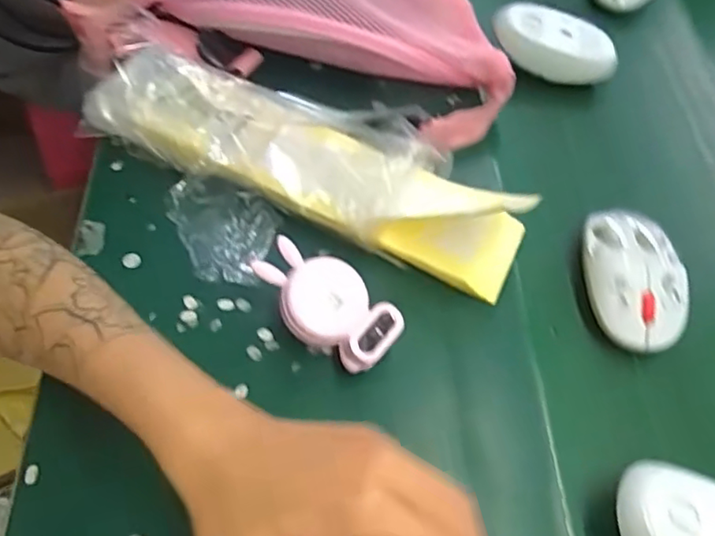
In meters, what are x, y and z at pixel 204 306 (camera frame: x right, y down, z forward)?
(-0.098, 0.024, 0.390)

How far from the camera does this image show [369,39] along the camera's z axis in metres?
0.462

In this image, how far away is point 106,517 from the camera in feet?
1.079

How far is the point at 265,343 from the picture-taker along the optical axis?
1.242 feet

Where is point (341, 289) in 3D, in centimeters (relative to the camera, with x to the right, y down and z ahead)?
(-0.9, 1.3, 36.4)

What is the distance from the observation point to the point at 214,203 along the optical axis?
1.288 ft

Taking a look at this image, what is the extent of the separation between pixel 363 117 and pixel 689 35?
88.8 cm

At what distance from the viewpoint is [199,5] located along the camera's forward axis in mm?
473

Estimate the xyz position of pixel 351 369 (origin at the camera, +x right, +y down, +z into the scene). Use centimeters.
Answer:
(-0.4, 5.9, 35.6)

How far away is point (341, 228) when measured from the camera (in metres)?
0.403

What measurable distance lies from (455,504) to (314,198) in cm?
23.3

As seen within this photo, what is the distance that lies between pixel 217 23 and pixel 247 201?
15.8cm

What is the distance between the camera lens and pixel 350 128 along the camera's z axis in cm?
42.0

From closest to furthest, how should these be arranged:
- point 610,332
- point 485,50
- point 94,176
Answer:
point 610,332, point 94,176, point 485,50

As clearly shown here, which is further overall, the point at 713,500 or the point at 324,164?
the point at 324,164

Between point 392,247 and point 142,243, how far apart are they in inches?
6.64

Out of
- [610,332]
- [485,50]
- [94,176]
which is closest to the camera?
[610,332]

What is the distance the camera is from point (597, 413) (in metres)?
0.415

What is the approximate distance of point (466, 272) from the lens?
1.313 feet

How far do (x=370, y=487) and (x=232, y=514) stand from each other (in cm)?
5.3

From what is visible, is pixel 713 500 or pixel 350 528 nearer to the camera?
pixel 350 528

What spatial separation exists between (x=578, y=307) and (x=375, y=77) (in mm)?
244

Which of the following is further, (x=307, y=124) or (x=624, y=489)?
(x=307, y=124)
